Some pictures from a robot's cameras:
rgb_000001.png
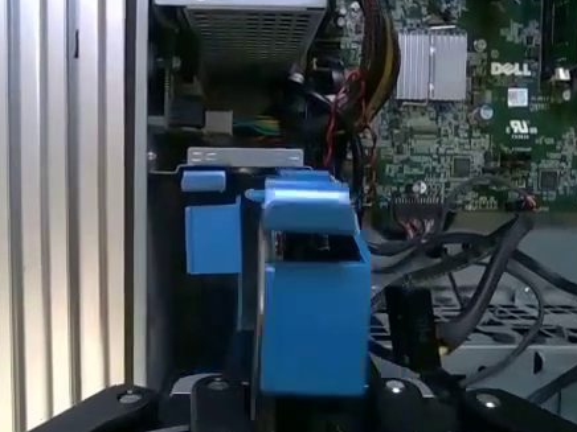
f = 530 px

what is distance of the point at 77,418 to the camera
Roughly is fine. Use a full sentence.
The camera sees the point at 77,418 at a depth of 4 inches.
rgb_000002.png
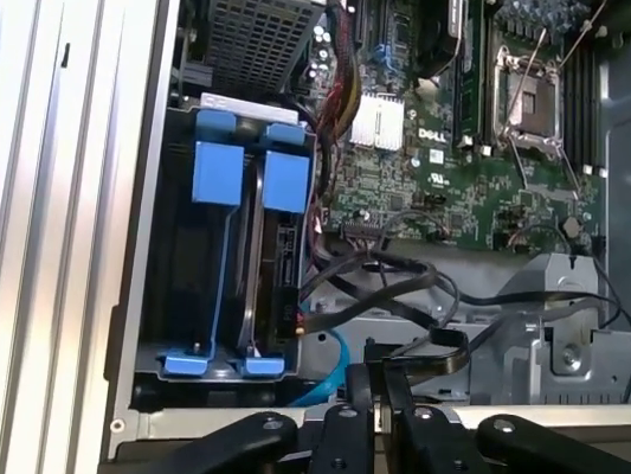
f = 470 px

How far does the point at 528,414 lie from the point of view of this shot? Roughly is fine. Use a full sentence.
The point at 528,414 has a depth from the camera of 9 inches.
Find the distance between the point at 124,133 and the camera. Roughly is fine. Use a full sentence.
The camera sees the point at 124,133 at a depth of 14 inches.
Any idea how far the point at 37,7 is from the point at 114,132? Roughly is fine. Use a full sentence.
Between the point at 37,7 and the point at 114,132, the distance is 4 inches.
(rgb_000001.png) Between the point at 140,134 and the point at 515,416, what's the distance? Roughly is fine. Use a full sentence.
Measured point to point, the point at 140,134 and the point at 515,416 are 5 inches apart.
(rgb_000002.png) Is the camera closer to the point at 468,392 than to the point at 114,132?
Yes
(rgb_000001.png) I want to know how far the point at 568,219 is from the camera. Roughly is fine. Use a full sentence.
The point at 568,219 lies at roughly 14 inches from the camera.
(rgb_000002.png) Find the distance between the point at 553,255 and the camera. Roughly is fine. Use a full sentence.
The point at 553,255 has a depth from the camera of 13 inches.
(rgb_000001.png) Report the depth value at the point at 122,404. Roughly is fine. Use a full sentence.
Along the camera's viewing axis, the point at 122,404 is 4 inches out.
